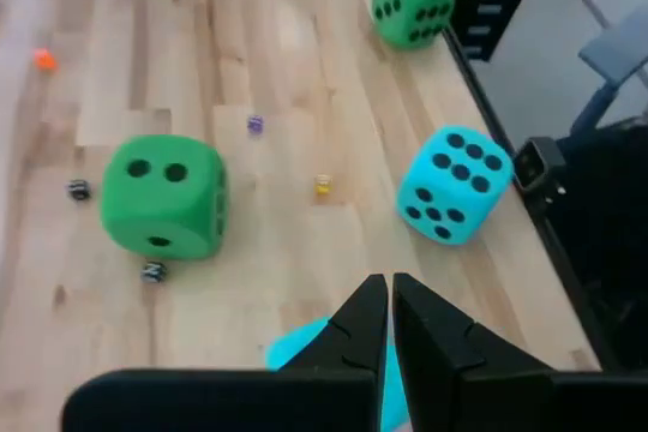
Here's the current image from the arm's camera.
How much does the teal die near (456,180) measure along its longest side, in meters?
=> 0.106 m
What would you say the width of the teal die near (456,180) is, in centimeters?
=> 7.5 cm
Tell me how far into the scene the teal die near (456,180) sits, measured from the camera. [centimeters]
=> 32.6 cm
